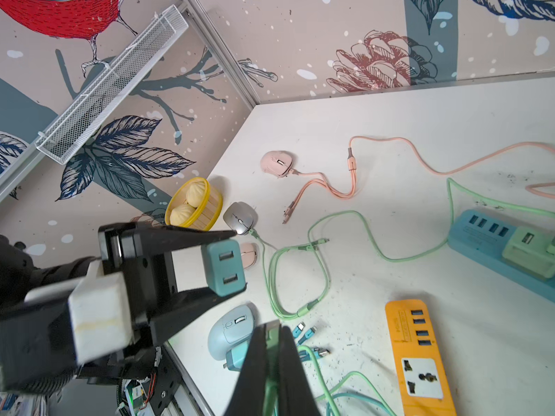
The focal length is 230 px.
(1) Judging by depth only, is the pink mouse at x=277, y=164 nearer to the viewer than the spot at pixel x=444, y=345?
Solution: Nope
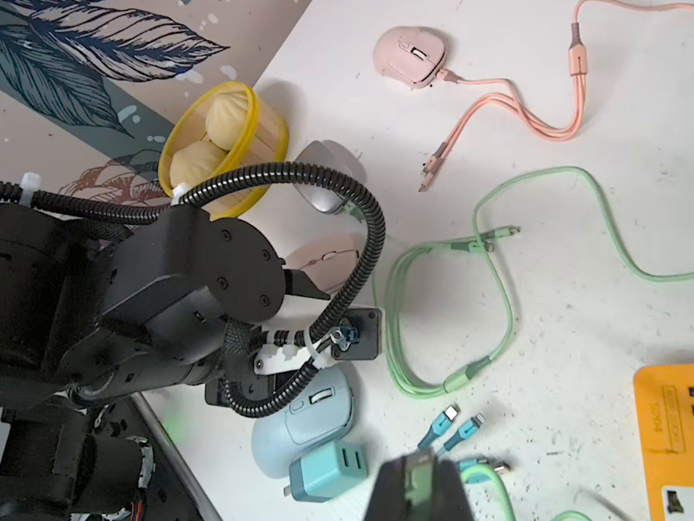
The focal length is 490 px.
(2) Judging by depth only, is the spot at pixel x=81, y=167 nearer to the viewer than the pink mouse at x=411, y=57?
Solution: Nope
